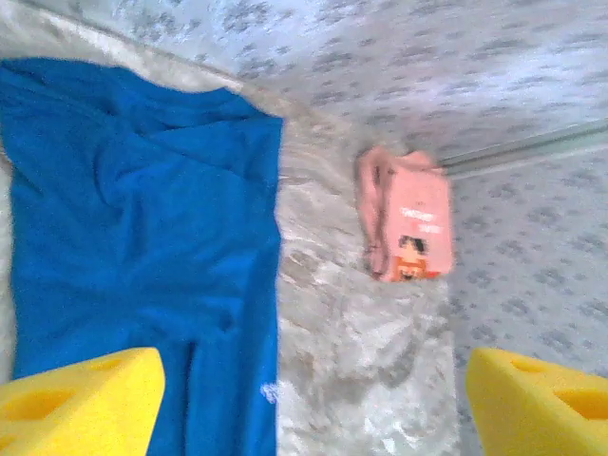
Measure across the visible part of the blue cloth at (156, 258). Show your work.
Real size ≈ 23.9 cm
Opposite edges: (13, 256), (277, 260)
Apparent size = √((277 − 13)² + (260 − 256)²) = 264 px
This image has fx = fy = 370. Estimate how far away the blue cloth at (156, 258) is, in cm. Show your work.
Distance = focal length × real size / apparent size = 370 × 23.9 / 264 = 33.5 cm
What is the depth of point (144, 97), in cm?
35.2
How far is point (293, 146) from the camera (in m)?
0.49
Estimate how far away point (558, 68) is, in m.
0.44
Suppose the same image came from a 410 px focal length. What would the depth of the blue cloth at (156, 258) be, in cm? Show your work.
Distance = focal length × real size / apparent size = 410 × 23.9 / 264 = 37.1 cm
